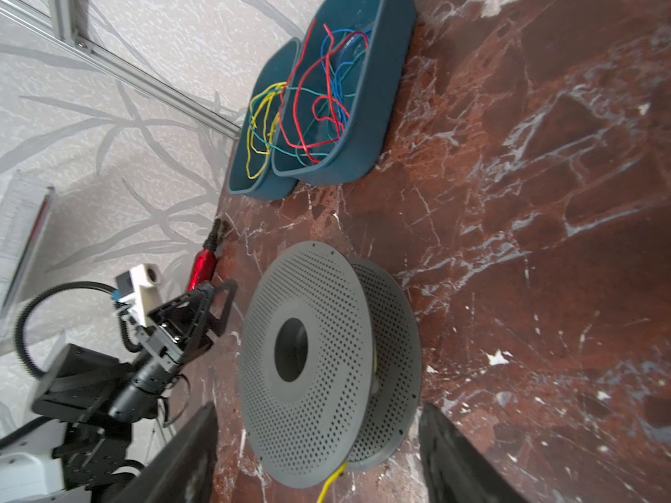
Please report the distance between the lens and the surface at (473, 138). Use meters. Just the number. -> 0.259
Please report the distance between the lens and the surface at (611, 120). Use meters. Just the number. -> 0.194
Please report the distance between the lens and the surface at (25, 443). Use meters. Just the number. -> 0.293
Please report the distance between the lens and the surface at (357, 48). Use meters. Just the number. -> 0.409
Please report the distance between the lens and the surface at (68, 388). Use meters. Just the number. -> 0.285
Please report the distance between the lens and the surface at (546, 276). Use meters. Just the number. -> 0.197
